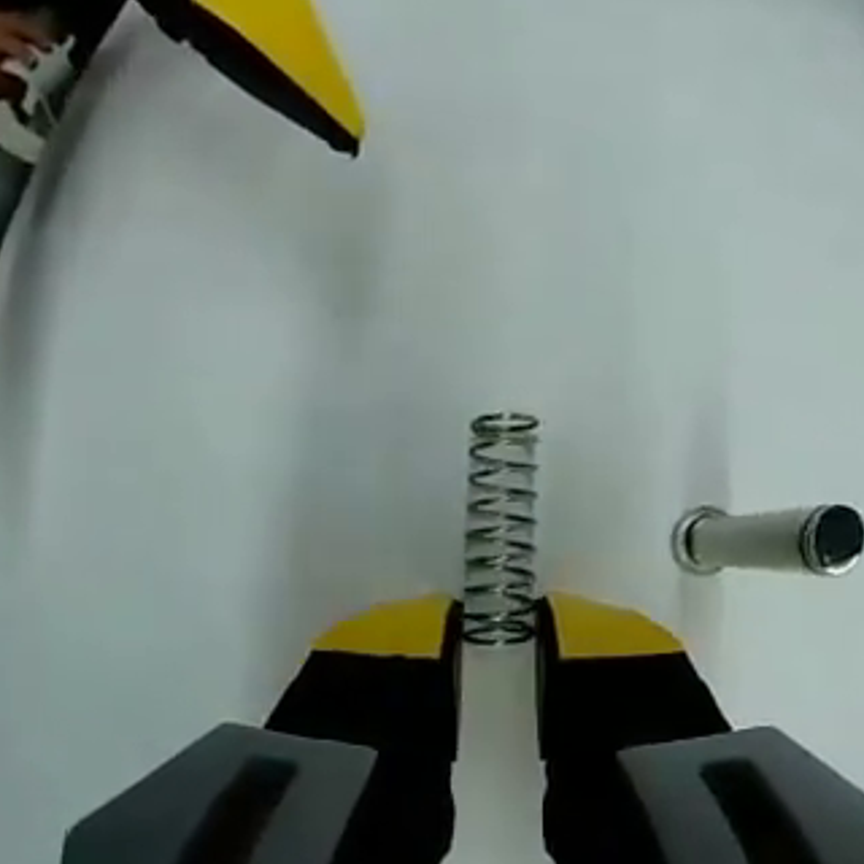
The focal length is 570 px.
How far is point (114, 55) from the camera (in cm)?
17.9
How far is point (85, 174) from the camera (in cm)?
15.9
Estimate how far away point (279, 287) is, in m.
0.144
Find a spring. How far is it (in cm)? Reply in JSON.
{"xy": [500, 436], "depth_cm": 12.6}
